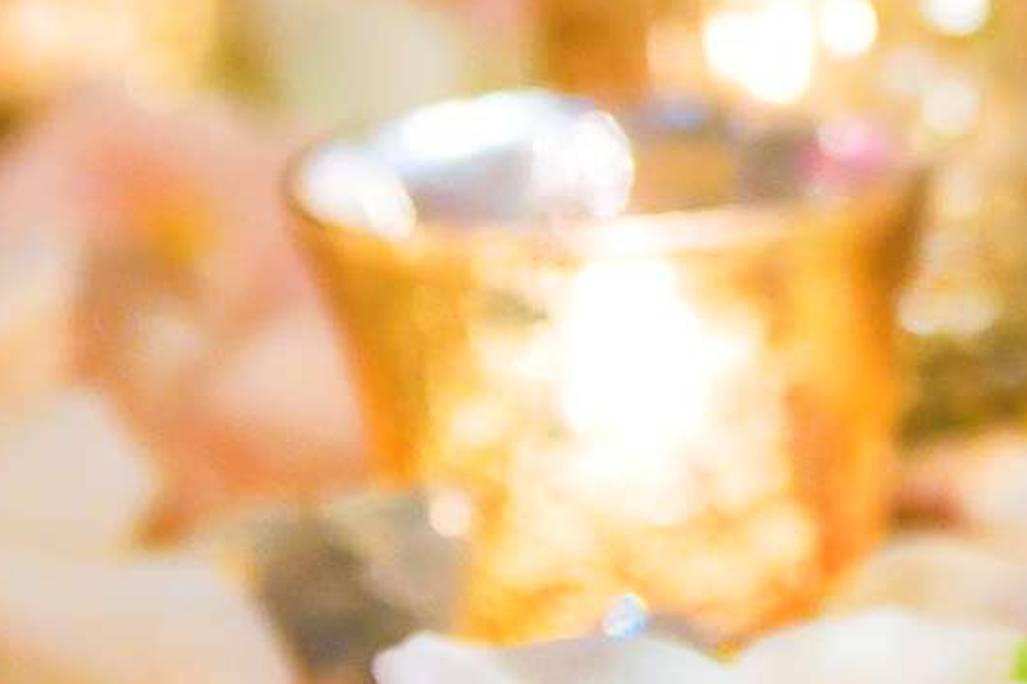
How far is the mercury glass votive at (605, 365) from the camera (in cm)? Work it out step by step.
Edges: (291, 206), (918, 206)
Real size ≈ 7.3 cm
Size in the image = 918 − 291 = 627 px
Focal length ≈ 3800 px
Depth = focal length × real size ÷ size in the image = 3800 × 7.3 ÷ 627 = 44.2 cm
